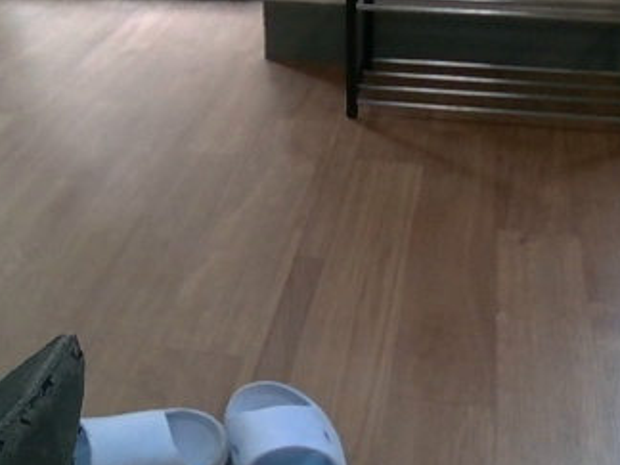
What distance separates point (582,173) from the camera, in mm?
About 1088 millimeters.
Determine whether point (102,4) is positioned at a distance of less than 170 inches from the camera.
Yes.
